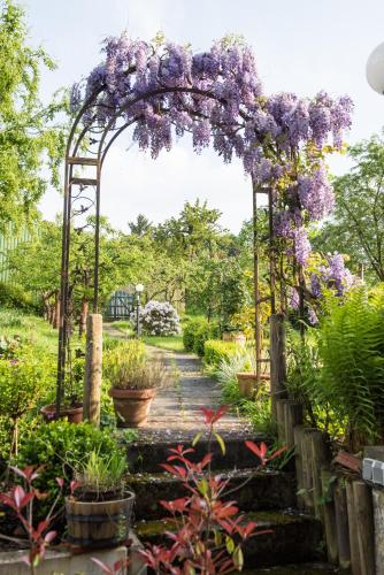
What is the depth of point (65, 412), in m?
4.60
